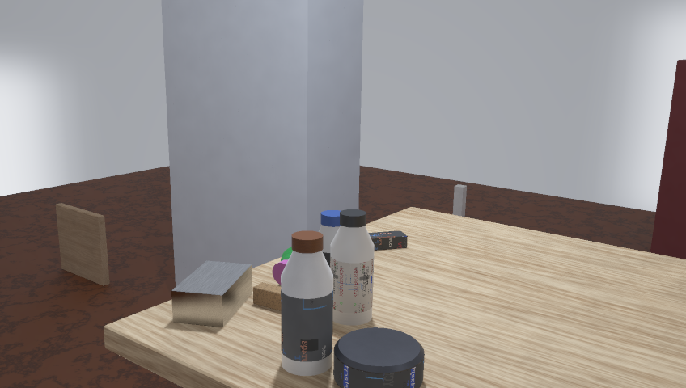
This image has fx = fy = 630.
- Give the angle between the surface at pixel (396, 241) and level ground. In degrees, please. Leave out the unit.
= 89
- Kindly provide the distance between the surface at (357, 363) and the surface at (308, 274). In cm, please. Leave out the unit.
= 9.1
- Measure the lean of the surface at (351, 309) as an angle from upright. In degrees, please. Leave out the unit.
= 0
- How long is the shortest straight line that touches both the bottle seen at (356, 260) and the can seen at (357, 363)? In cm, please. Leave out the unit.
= 7.5
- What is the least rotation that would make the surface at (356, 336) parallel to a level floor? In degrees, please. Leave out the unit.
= 0
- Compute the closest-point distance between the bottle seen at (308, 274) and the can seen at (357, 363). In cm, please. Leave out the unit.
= 0.7
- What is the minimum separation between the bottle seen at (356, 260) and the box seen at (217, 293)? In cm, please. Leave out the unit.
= 10.8
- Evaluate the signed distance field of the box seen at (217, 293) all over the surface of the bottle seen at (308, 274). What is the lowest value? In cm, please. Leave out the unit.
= 9.7
